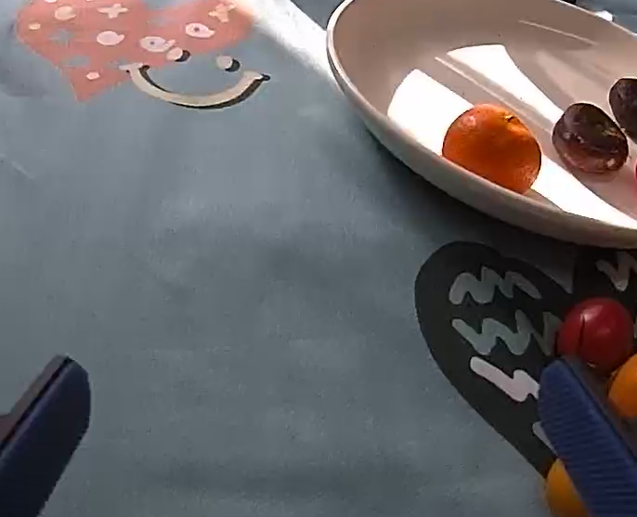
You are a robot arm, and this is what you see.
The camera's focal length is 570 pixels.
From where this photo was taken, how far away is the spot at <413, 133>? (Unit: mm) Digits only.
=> 277
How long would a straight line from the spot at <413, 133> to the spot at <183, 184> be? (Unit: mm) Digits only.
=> 116
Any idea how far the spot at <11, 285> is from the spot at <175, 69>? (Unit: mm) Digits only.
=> 163
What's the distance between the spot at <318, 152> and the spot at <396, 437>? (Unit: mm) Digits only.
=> 143
